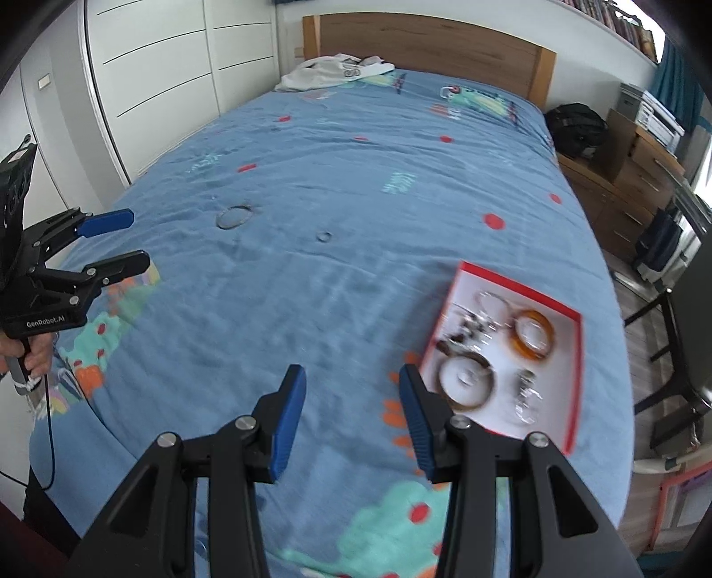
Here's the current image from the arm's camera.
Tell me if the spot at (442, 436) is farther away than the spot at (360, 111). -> no
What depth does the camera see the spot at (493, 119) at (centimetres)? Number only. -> 85.6
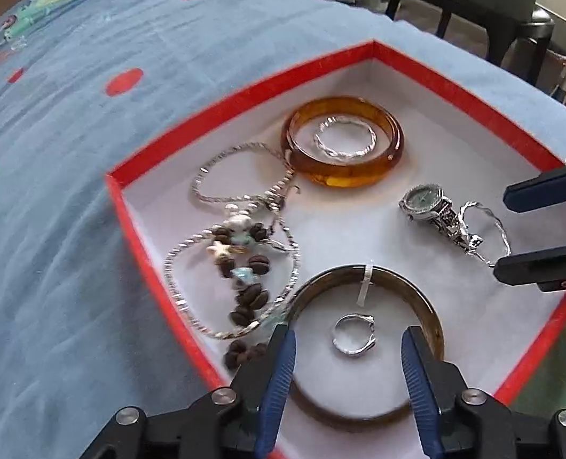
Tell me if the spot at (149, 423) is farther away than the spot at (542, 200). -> no
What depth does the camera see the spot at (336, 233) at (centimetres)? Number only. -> 16.7
